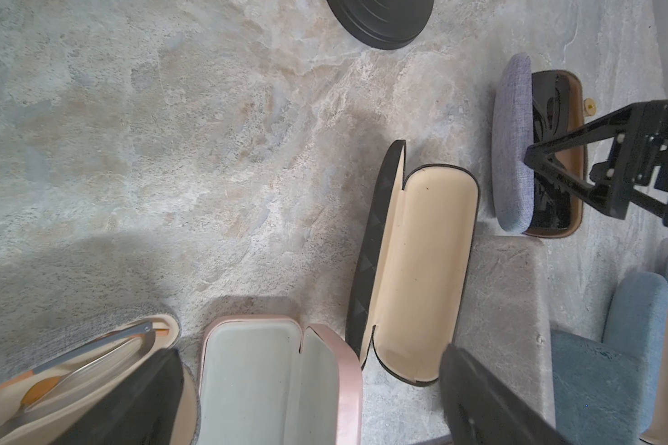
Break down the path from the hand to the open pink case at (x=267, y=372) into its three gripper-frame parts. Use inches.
Left 1.2 inches, down 4.5 inches, forward 2.8 inches
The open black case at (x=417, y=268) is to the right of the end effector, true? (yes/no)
Yes
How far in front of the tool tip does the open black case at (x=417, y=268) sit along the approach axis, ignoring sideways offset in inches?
5.4 inches
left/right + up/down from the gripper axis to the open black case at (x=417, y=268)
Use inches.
Right 3.5 inches, down 3.4 inches
